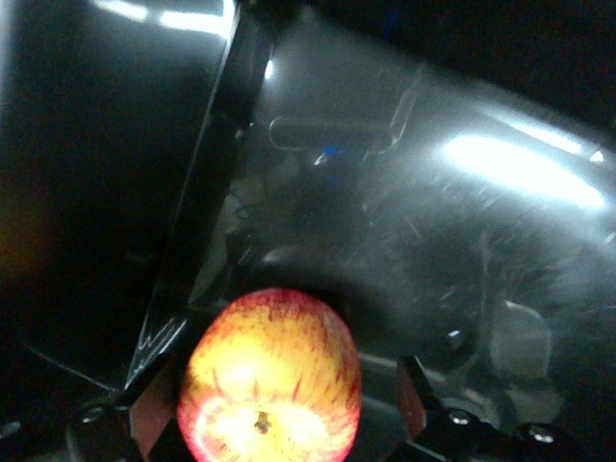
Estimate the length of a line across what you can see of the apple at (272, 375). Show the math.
Actual size ~ 6.8 cm
Edge pixels: (185, 375), (361, 375)
Size in pixels = 361 - 185 = 176 px
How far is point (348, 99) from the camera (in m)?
0.163
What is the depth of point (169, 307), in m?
0.195
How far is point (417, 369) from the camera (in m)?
0.138
